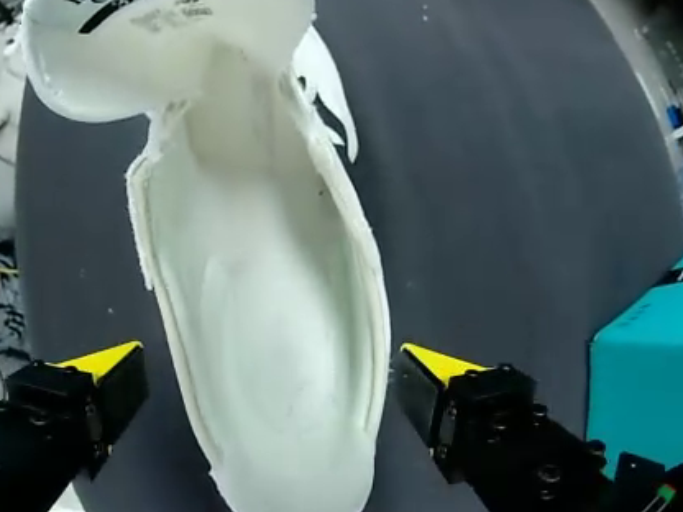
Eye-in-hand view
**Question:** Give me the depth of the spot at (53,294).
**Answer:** Somewhere near 6.6in.

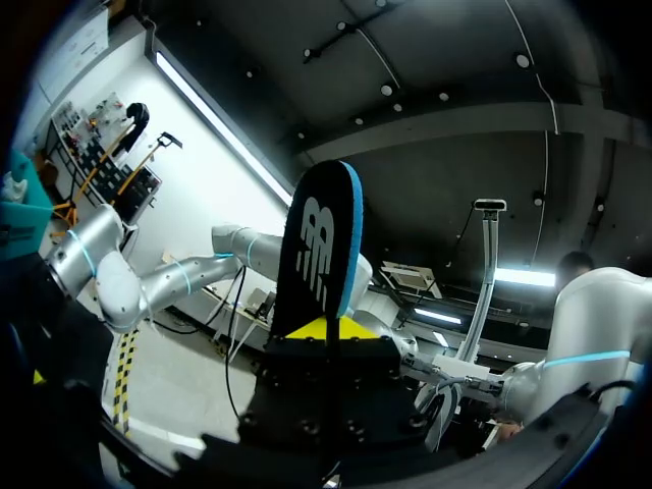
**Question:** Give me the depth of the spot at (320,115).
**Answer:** Somewhere near 101.3in.

